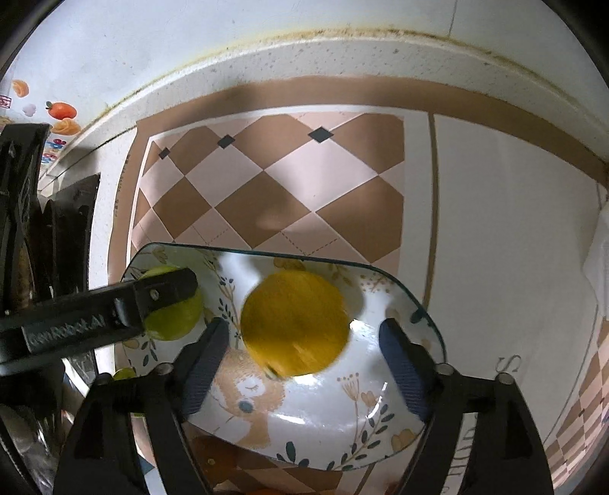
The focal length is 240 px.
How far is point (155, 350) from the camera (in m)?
0.186
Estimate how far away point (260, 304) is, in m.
0.103
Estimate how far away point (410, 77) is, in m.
0.132
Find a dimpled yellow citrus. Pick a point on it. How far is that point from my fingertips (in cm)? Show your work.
Where the fingertips would meet: pixel (305, 323), depth ≈ 12.9 cm
Dimpled yellow citrus: pixel (295, 320), depth ≈ 9.7 cm
Ahead = object depth - fingertip depth = 9.7 - 12.9 = -3.2 cm
Right of the fingertips ≈ -0.4 cm
Down from the fingertips ≈ -1.1 cm
Distance = √(ahead² + right² + down²) = √((-3.2)² + (-0.4)² + (-1.1)²) = 3.4 cm
